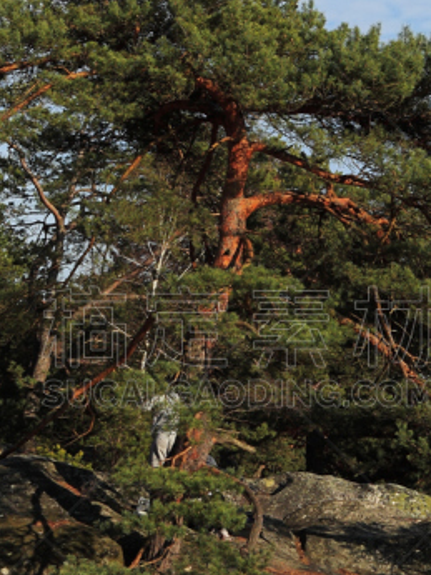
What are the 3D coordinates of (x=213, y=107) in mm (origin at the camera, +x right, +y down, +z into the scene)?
(-18, -2373, 13395)

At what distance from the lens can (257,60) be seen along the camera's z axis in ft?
38.5

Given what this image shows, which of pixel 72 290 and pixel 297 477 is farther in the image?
pixel 297 477

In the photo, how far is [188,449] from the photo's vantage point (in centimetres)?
1147

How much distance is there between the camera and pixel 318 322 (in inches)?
449

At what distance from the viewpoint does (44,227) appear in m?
15.5

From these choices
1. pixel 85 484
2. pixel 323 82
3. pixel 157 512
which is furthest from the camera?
pixel 85 484

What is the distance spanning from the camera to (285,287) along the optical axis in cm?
1142

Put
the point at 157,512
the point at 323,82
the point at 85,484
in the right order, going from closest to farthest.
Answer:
the point at 157,512 → the point at 323,82 → the point at 85,484

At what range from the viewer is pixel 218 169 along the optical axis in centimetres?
1577

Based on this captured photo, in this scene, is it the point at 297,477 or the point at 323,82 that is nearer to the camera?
the point at 323,82

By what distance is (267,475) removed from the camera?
17.5 m

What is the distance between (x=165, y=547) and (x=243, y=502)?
16.1ft

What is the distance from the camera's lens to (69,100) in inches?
501

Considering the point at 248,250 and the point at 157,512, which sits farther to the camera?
the point at 248,250

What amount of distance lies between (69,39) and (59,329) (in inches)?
154

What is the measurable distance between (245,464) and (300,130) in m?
7.23

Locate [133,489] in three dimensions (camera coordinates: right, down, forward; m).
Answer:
(-0.93, 2.30, 11.28)

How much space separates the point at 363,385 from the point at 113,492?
15.2 feet

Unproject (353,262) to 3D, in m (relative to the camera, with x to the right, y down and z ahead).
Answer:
(1.83, -0.33, 13.18)

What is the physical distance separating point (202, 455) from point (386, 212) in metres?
3.95

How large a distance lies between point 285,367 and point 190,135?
406cm

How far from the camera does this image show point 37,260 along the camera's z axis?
1528 cm
